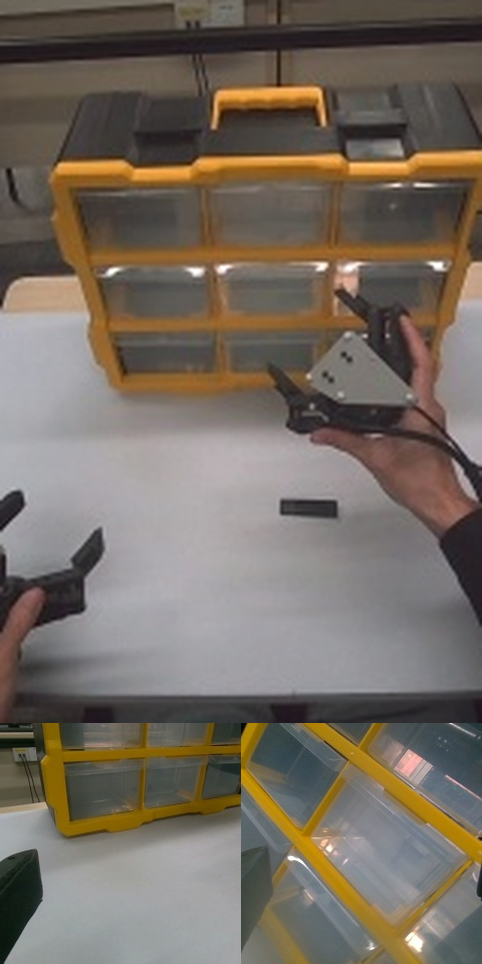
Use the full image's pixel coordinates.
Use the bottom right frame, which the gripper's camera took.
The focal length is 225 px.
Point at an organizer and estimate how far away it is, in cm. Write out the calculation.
Pixel: (358, 781)
Edges: (329, 807), (432, 891)
Size in pixels = √((432 - 329)² + (891 - 807)²) = 133 px
Real size ≈ 11.2 cm
Distance = focal length × real size / size in pixels = 225 × 11.2 / 133 = 18.9 cm
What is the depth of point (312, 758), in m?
0.214
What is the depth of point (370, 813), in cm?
18.7
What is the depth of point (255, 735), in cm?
24.3
